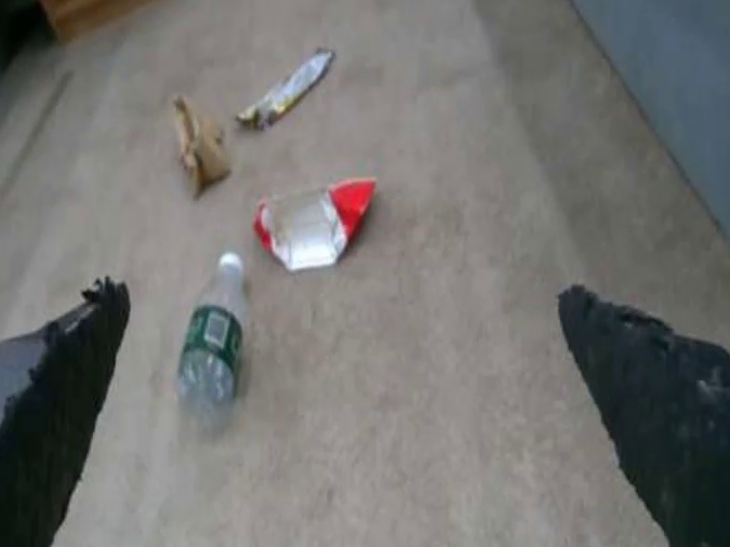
The physical width of the bottle comes out to 5.7 cm.
By my estimate, the bottle is 53.7 cm from the camera.
